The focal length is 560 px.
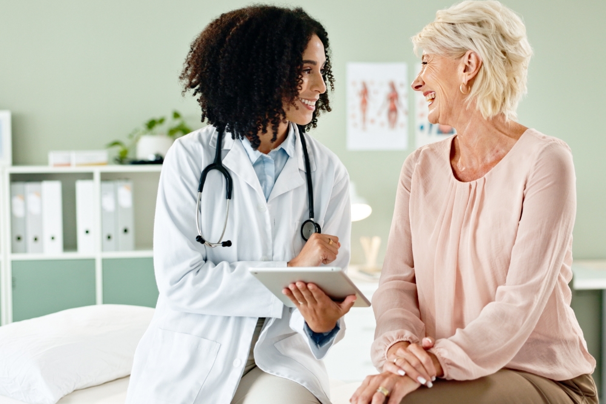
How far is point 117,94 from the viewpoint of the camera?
300 cm

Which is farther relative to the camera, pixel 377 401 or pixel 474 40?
pixel 474 40

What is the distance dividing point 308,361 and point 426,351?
0.37 meters

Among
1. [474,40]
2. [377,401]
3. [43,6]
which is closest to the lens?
[377,401]

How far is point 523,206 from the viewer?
118cm

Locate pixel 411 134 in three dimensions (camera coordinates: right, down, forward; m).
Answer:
(0.61, -0.39, 3.15)

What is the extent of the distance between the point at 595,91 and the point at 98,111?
279cm

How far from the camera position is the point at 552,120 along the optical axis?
3.19 metres

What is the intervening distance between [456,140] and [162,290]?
2.74 feet

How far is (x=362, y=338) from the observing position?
267 centimetres

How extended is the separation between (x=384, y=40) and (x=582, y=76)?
116cm

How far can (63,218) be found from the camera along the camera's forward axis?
2996 millimetres

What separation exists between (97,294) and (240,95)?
175 centimetres

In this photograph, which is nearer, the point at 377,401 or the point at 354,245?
the point at 377,401

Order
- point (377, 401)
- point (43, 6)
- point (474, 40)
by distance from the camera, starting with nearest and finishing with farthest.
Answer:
point (377, 401)
point (474, 40)
point (43, 6)

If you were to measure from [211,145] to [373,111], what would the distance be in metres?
1.82

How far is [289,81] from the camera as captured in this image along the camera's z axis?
1421 mm

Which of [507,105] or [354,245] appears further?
[354,245]

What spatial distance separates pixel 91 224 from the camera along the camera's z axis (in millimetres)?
2742

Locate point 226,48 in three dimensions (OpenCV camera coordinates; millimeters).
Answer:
(-192, -386, 1398)

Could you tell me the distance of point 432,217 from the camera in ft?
4.40

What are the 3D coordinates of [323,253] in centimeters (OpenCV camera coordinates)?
(5, 12, 126)

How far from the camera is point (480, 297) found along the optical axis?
3.99 feet
